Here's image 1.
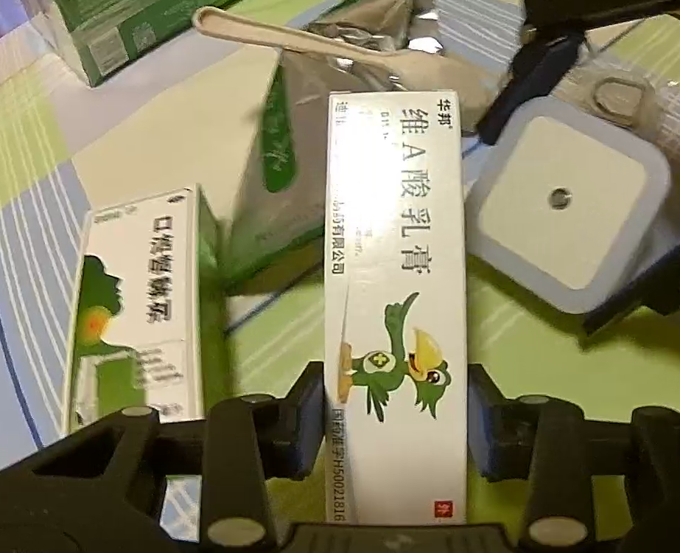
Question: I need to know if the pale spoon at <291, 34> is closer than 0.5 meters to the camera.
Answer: Yes

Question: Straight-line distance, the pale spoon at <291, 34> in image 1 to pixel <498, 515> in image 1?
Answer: 0.200 meters

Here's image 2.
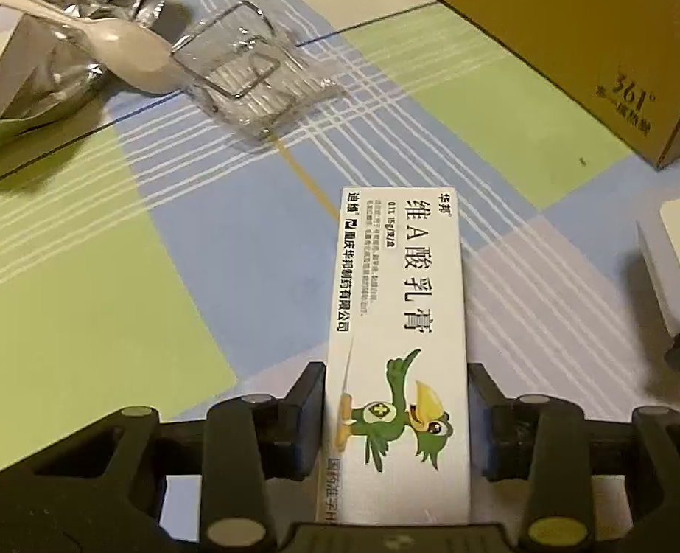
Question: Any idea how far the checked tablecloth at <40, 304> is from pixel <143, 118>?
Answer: 0.112 meters

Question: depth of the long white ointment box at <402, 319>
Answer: 0.150 meters

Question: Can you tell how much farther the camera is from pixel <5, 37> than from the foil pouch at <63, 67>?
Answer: 0.078 meters

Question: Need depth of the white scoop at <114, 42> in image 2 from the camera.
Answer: 0.251 meters

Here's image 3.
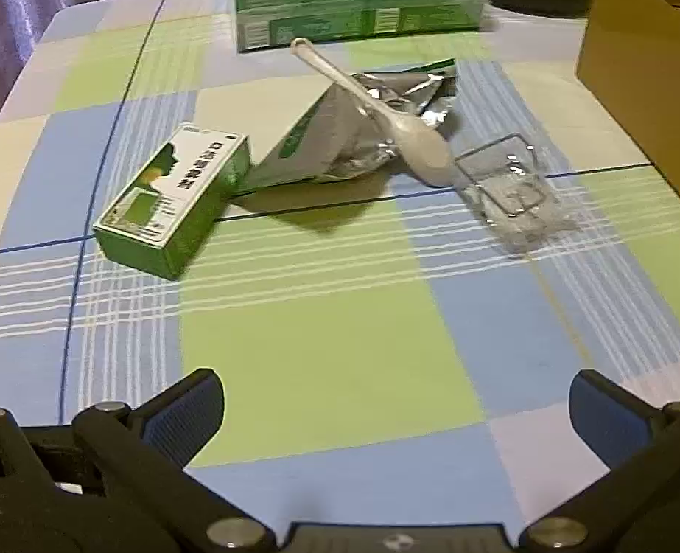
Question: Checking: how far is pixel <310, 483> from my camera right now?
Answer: 0.237 meters

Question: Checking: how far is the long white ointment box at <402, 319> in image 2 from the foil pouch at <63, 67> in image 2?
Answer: 0.223 meters

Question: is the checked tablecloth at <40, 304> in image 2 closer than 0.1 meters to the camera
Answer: No

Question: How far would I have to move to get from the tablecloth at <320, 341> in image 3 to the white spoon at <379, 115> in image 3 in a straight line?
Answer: 0.157 meters

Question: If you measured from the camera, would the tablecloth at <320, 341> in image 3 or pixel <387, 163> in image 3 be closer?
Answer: The tablecloth at <320, 341> in image 3

